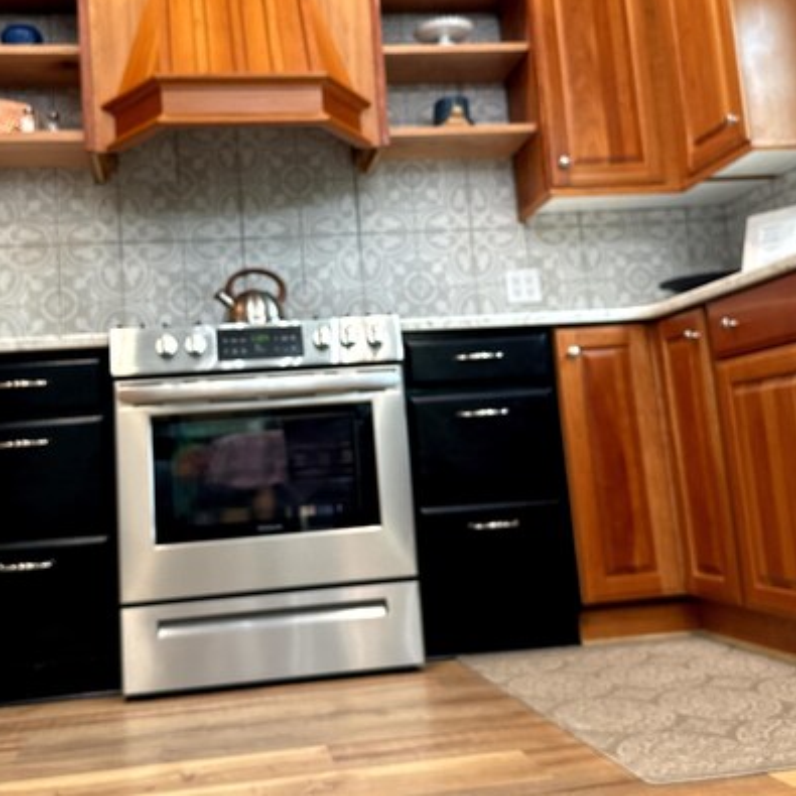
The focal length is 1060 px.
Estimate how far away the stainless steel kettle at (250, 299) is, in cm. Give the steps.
Edges: (214, 295), (286, 295)
Physical span ≈ 20.9 cm
Span in the image = 286 − 214 = 72 px
Depth = focal length × physical span ÷ span in the image = 1060 × 20.9 ÷ 72 = 307.7 cm
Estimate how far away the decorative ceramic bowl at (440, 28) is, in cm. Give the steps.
Edges: (415, 31), (473, 29)
Physical span ≈ 18.7 cm
Span in the image = √((473 − 415)² + (31 − 29)²) = 58 px
Depth = focal length × physical span ÷ span in the image = 1060 × 18.7 ÷ 58 = 341.8 cm
